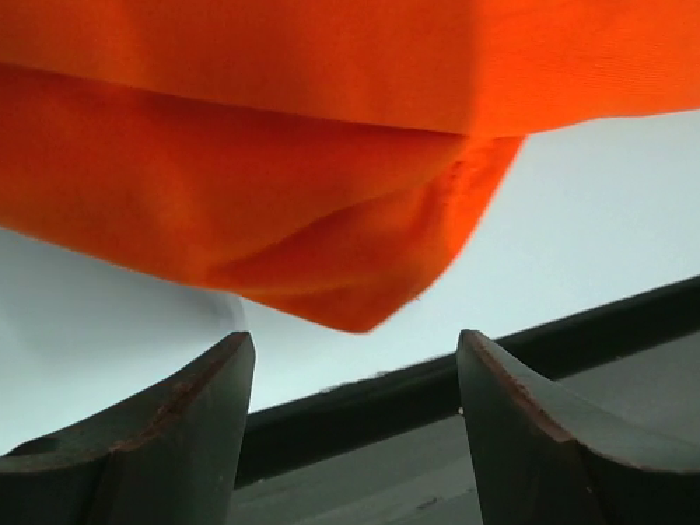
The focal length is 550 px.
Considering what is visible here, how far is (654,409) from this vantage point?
26.7cm

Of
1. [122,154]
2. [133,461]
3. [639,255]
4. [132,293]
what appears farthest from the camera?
[639,255]

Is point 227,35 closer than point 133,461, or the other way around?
point 133,461

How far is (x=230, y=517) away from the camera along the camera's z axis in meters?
0.202

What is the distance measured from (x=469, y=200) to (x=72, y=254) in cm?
10.3

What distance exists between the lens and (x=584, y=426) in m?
0.082

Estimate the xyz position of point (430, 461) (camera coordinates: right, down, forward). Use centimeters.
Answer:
(3.3, 8.3, 22.6)

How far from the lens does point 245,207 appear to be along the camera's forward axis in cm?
12.6

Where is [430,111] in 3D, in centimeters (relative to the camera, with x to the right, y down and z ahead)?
(1.9, -3.6, 12.8)

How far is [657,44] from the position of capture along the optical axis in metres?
0.140

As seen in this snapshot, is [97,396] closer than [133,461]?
No

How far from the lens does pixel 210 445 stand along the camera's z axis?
0.106 metres

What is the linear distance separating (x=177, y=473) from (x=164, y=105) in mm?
74

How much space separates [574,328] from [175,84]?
170mm

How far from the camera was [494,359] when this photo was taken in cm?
11.8

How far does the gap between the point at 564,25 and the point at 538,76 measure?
0.012 metres

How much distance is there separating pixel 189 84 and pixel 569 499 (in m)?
0.101

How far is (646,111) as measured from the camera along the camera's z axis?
155 mm

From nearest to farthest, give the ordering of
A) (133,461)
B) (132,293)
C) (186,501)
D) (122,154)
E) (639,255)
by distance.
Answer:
1. (133,461)
2. (186,501)
3. (122,154)
4. (132,293)
5. (639,255)

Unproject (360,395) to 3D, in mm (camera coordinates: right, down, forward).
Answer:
(3, 47, 193)

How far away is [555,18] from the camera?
0.415 ft

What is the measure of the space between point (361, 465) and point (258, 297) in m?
0.105

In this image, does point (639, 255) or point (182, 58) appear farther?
point (639, 255)
